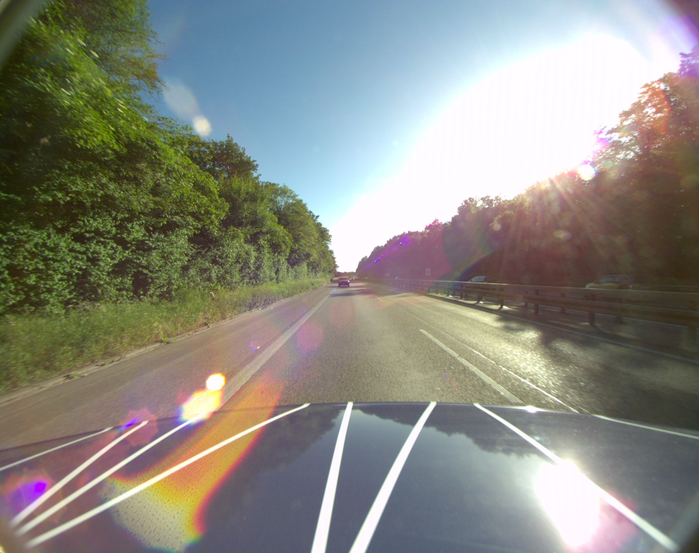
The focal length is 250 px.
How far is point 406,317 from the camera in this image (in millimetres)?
9818

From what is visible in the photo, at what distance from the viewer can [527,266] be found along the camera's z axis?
32788 mm

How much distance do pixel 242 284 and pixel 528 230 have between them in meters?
32.6

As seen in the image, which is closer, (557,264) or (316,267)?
(557,264)

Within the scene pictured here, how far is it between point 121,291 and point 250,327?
4.59 m

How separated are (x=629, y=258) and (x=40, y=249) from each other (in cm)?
3680

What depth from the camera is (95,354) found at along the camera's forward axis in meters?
4.71

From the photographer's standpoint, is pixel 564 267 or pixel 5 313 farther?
pixel 564 267

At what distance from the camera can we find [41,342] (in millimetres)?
4373

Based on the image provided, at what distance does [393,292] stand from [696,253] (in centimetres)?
2068

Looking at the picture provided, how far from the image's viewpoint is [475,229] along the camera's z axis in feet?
153

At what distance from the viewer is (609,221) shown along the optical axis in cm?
2284

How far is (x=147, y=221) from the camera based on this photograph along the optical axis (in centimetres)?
961

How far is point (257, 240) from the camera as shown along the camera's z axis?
74.1ft

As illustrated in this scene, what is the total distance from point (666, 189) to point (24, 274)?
102ft

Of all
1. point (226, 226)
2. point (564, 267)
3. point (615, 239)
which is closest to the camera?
point (226, 226)

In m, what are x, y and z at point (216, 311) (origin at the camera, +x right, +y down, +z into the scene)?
(-5.15, 1.23, 9.37)

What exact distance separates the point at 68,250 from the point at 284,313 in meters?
7.28

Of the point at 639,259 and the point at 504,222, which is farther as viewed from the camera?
the point at 504,222

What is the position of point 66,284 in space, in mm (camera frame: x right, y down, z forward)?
(-8366, 157, 7216)

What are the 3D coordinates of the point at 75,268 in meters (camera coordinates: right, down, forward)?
(-8.25, -0.32, 7.36)

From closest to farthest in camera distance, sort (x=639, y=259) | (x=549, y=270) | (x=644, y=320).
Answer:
(x=644, y=320) → (x=639, y=259) → (x=549, y=270)

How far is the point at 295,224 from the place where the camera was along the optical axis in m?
40.4
